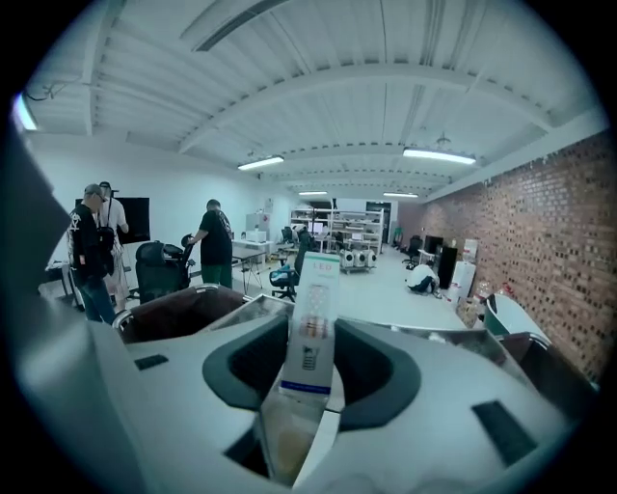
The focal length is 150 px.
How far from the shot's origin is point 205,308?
51.5 cm

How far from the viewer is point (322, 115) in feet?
5.45

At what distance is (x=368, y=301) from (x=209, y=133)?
390.9cm

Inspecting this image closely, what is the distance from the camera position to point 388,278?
134.07 inches

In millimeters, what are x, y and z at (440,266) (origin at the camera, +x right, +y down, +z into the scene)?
(2905, 505, 2548)

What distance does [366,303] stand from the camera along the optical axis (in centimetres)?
235.3

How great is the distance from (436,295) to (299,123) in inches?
162.01

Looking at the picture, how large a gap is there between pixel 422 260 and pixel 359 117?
13.042ft

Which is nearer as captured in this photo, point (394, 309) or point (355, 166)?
point (394, 309)

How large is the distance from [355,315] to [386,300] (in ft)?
2.66

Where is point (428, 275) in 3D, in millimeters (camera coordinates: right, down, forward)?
(2416, 637, 2412)

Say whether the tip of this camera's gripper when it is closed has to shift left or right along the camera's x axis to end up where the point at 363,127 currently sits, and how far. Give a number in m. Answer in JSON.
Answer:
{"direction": "right", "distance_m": 0.868}

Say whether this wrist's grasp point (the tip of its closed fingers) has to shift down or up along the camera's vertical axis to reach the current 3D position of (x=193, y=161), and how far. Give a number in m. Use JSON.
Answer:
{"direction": "up", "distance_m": 1.874}

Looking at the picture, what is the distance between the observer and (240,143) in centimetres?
244.2

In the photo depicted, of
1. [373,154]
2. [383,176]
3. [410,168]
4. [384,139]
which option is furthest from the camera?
[383,176]

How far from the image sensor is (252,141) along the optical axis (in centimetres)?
240.4

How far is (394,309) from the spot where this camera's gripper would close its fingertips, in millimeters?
2698

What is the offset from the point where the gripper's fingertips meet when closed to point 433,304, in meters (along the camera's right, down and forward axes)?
(2.337, 1.081, 2.001)

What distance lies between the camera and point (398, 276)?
11.608 ft

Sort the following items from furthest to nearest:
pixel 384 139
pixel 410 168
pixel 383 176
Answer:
pixel 383 176 > pixel 410 168 > pixel 384 139

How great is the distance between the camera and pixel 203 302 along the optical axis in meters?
0.52

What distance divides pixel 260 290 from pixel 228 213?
2272 millimetres

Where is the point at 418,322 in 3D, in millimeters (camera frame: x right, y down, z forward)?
(1656, 1189, 1718)

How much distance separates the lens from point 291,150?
287.8 centimetres

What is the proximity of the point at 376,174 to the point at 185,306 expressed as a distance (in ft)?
14.66

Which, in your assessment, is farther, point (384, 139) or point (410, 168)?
point (410, 168)

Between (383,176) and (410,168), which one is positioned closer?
(410,168)
